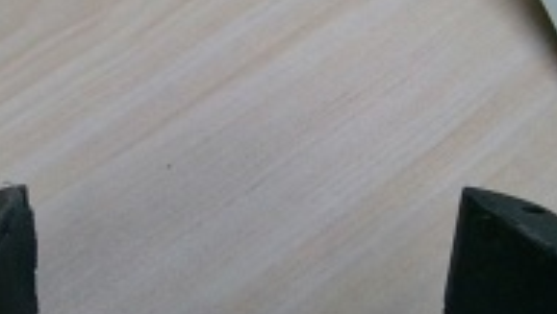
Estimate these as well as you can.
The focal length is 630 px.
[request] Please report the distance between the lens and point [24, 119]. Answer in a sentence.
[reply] The image puts point [24, 119] at a depth of 6.0 in.
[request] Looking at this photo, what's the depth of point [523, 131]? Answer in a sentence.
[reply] From the viewpoint of this photo, point [523, 131] is 6.5 in away.
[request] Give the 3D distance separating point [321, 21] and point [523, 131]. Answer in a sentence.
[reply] distance from point [321, 21] to point [523, 131] is roughly 2.3 in
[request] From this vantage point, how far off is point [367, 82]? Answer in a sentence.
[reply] Seen from the camera, point [367, 82] lies at a depth of 6.6 in.
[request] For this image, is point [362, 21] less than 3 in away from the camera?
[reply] no
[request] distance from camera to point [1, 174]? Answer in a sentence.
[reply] Relative to the camera, point [1, 174] sits at a depth of 5.7 in.
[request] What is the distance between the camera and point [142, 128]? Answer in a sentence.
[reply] Point [142, 128] appears at a camera distance of 6.1 in.
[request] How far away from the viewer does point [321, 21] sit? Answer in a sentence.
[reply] Judging by eye, point [321, 21] is 7.0 in from the camera.
